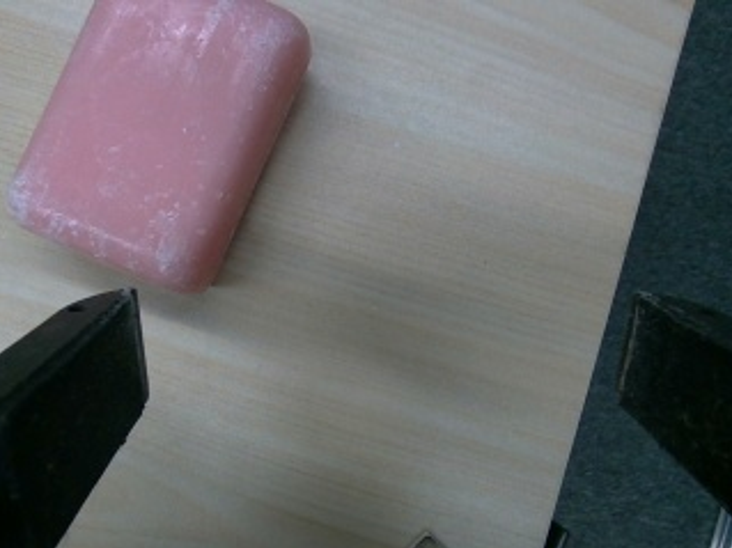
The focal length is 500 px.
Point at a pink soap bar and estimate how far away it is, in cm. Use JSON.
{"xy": [157, 131], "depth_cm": 12.2}
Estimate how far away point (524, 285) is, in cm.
14.8
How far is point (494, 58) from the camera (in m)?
0.15
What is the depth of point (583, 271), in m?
0.15
